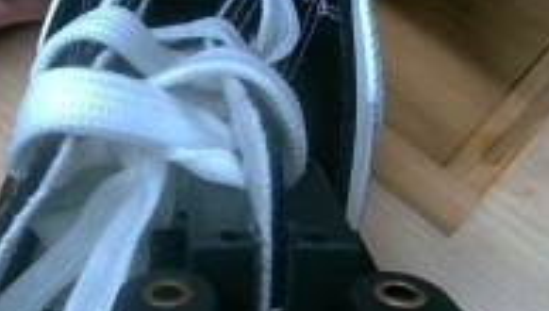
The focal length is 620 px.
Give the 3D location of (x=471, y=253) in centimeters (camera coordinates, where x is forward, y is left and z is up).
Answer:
(27.5, -8.2, -4.2)

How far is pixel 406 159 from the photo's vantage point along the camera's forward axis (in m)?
0.281

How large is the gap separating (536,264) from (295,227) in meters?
0.221

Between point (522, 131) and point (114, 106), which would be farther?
point (522, 131)

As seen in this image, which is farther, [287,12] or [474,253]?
[474,253]

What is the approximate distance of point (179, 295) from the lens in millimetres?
74

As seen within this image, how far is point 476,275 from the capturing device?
0.271m

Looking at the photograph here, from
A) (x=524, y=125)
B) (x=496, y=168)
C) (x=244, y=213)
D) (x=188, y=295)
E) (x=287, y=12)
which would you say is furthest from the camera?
(x=496, y=168)

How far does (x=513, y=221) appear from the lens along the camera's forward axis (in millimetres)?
284

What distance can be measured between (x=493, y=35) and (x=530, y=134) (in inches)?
2.80

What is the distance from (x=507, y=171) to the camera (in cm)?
29.5

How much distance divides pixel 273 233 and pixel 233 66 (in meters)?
0.028

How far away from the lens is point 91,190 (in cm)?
10.6

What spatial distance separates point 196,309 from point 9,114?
0.245 meters

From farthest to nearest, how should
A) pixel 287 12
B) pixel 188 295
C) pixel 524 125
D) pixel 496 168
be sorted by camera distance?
1. pixel 496 168
2. pixel 524 125
3. pixel 287 12
4. pixel 188 295

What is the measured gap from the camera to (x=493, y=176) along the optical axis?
0.927 feet

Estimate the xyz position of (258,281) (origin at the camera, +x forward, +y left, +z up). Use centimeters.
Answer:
(8.3, 0.2, -1.7)

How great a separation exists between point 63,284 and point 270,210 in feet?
0.131

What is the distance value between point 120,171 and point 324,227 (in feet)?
0.127

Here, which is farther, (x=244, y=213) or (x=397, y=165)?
(x=397, y=165)

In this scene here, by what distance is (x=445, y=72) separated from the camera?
0.310m

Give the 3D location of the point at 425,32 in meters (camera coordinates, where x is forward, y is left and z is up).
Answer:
(0.319, -0.073, 0.061)

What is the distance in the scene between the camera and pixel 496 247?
27.7cm
